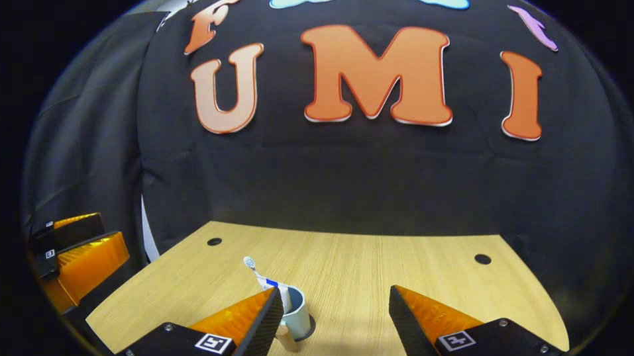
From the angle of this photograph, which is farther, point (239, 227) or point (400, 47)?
point (239, 227)

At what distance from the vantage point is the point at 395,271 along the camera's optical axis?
18.24 inches

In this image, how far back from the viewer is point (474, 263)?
16.92 inches

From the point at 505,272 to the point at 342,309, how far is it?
0.470m

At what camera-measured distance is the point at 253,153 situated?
1.882 ft

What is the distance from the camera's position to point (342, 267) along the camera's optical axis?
50.5 cm

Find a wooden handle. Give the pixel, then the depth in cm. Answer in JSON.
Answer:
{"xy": [287, 341], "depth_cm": 23.2}

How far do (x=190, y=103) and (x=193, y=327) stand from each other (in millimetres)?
722

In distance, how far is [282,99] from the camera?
1.642 ft

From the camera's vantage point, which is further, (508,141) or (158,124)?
(158,124)

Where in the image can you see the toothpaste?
(269, 283)

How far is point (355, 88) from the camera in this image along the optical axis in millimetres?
441

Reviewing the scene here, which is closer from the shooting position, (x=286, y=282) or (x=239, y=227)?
(x=286, y=282)

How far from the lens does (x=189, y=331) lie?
0.200 feet

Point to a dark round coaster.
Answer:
[312,322]

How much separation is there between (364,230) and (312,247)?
6.61 inches

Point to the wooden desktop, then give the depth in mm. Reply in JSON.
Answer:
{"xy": [402, 267], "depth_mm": 474}

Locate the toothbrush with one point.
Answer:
(249, 263)

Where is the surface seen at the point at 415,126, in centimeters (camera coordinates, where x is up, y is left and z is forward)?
(14.1, -22.0, 44.0)

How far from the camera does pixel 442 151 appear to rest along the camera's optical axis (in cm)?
43.4

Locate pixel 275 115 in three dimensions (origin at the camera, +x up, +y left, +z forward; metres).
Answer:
(0.183, 0.107, 0.519)

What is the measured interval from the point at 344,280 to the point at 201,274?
0.396m
